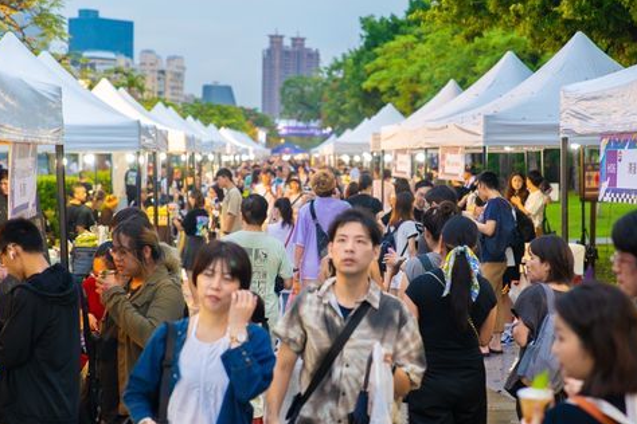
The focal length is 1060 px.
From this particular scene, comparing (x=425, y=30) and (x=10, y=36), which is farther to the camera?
(x=425, y=30)

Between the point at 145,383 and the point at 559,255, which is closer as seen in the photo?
the point at 145,383

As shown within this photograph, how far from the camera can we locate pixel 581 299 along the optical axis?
116 inches

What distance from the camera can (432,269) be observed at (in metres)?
6.21

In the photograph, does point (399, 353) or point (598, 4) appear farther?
point (598, 4)

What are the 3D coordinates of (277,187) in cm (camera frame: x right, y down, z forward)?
(-99, -60, 2560)

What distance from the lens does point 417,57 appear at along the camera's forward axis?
170ft

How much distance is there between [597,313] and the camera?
9.48ft

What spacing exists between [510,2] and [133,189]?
8779 millimetres

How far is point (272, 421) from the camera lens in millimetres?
4096

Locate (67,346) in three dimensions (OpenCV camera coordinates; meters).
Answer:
(-1.24, 0.67, 5.24)

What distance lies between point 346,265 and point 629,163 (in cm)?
359

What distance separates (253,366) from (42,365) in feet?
5.72

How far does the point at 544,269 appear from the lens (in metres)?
5.92

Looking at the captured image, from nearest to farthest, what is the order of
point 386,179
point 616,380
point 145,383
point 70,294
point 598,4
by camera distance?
point 616,380 → point 145,383 → point 70,294 → point 598,4 → point 386,179

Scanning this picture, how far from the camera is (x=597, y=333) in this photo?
287 cm

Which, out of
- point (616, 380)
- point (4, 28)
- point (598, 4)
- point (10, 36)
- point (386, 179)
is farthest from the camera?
point (4, 28)

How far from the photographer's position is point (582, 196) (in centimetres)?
1564

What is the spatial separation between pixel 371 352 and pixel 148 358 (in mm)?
876

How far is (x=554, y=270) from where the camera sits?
5868 millimetres

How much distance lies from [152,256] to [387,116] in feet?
102

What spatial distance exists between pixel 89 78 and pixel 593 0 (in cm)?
3074

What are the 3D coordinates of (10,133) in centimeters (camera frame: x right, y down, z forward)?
(-175, -45, 603)
